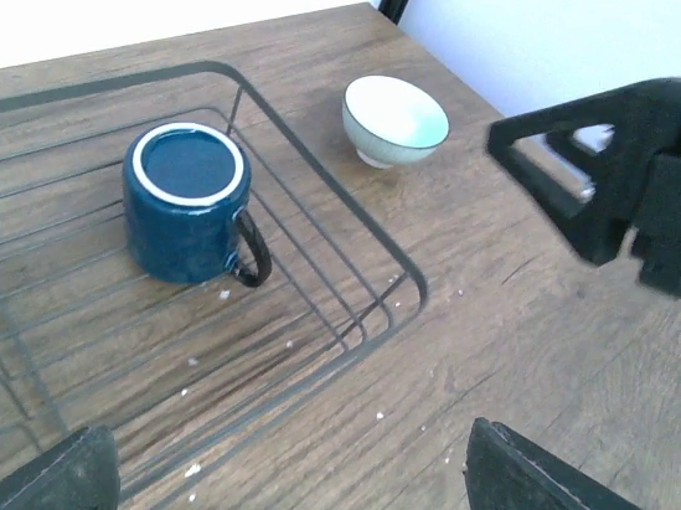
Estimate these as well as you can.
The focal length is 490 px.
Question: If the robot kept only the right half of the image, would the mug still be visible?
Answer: No.

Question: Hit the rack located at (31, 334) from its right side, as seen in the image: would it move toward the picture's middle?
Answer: No.

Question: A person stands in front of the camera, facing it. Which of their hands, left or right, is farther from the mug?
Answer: Left.

